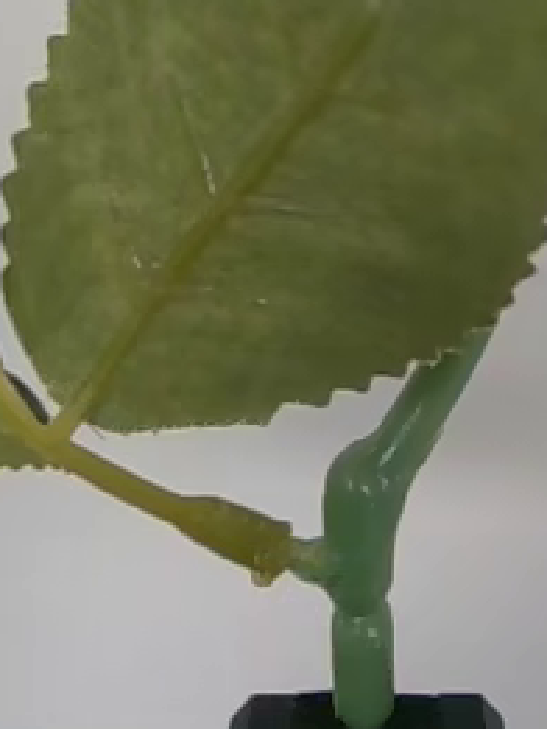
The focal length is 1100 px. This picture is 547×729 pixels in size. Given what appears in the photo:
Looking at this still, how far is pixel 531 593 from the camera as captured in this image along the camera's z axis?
251 millimetres

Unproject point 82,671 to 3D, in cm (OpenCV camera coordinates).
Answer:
(-4.4, 7.0, 27.1)

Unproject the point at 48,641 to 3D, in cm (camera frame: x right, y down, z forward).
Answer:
(-5.1, 6.2, 26.9)

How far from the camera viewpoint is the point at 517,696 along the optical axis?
26.2cm

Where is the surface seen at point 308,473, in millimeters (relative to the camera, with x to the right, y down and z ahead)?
(8, 23, 244)

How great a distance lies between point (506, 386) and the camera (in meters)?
0.231

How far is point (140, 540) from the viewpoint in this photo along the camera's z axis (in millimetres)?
255

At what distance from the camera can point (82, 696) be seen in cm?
27.4

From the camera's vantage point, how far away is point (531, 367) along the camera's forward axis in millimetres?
228

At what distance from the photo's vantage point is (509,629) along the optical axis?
255 mm

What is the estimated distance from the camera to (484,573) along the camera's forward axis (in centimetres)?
25.0

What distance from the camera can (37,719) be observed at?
10.96 inches
